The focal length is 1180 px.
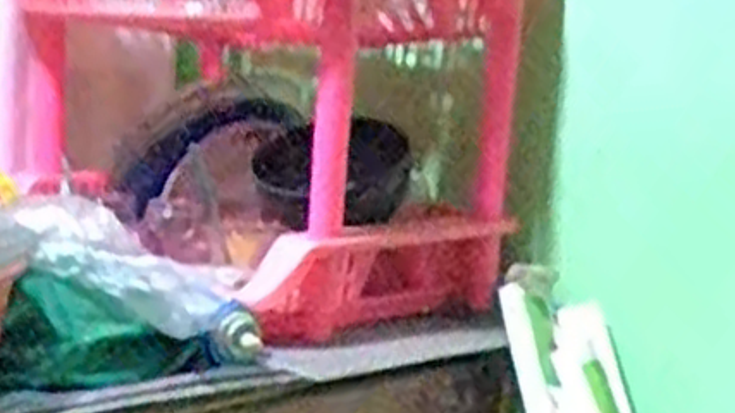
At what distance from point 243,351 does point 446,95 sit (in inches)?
16.13

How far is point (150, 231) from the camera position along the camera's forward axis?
1171mm

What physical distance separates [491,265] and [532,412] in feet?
0.487

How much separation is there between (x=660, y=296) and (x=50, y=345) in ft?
1.837

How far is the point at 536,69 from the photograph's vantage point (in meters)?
1.136

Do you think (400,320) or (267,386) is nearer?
(267,386)

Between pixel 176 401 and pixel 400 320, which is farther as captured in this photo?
pixel 400 320

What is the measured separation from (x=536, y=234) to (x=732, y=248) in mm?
177

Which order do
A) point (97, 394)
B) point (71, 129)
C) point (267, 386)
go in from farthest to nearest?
point (71, 129) > point (267, 386) > point (97, 394)

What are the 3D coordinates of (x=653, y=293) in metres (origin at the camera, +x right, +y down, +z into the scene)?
(0.263, 0.080, 1.095)

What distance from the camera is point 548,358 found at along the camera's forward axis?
1.044 metres

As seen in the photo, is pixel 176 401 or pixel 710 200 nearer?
pixel 176 401

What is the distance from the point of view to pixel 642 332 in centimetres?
109.7

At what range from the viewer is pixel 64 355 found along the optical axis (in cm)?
83.5

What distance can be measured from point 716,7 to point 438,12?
252 millimetres

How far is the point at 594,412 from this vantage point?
1.026 metres

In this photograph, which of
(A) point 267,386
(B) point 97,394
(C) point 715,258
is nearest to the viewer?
(B) point 97,394

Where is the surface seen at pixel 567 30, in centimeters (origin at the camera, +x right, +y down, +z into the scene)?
(18.8, -16.6, 112.4)

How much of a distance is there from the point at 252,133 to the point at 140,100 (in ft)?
0.861

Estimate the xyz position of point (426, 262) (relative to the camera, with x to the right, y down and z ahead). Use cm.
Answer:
(5.3, 5.1, 108.1)

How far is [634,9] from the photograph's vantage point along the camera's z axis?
1.112 m

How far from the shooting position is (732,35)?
108.4cm

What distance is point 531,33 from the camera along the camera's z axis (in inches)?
44.30
